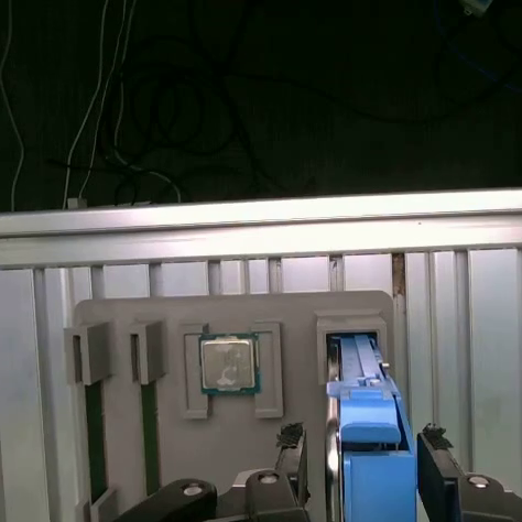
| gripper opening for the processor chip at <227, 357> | 1.3 inches. |
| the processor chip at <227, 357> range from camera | 10.5 inches. |
